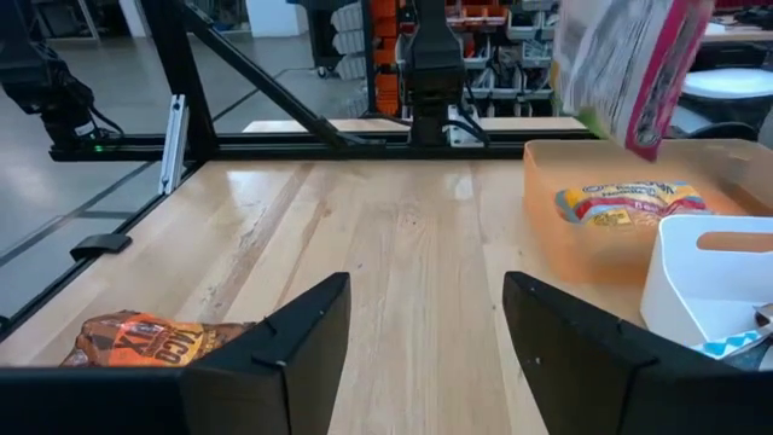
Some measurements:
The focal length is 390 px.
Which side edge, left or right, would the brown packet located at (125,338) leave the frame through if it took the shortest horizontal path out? left
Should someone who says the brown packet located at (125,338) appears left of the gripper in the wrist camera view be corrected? no
